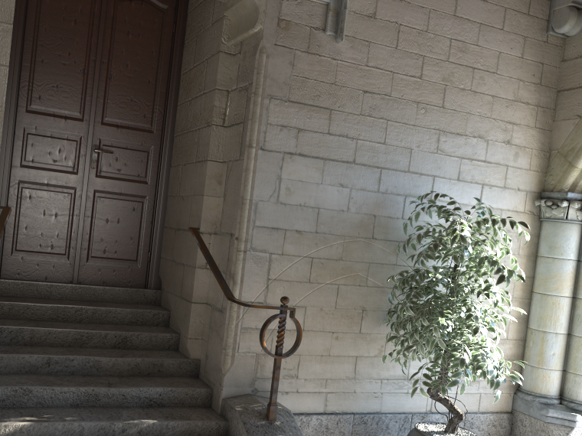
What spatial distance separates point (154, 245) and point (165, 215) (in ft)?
0.72

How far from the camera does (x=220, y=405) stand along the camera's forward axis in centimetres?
351

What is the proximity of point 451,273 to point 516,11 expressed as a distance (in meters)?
1.75

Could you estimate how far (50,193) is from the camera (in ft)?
13.9

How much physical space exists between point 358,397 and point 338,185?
1.22 meters

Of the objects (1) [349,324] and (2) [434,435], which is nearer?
(2) [434,435]

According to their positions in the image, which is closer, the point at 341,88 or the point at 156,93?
the point at 341,88

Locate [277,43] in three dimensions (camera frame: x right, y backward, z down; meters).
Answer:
(-0.07, -3.58, -0.91)

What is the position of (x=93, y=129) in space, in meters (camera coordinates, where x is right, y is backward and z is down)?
(-1.27, -4.33, -0.57)

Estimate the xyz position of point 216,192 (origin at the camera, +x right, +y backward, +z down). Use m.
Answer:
(-0.43, -3.87, -0.15)

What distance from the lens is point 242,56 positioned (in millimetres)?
3776

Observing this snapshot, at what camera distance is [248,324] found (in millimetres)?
3561

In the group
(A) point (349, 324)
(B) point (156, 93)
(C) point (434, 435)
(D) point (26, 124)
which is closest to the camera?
(C) point (434, 435)

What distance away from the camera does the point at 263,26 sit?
3547 mm

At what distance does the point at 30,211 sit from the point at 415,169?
2.37 meters

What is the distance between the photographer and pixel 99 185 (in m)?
4.36

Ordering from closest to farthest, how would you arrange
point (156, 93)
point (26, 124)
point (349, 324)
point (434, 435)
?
point (434, 435) → point (349, 324) → point (26, 124) → point (156, 93)

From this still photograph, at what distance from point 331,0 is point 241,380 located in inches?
81.9

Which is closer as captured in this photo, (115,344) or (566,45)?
(115,344)

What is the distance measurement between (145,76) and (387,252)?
6.47ft

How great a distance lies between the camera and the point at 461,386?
3369mm

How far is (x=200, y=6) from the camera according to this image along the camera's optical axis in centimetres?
431

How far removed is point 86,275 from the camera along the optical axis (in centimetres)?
435
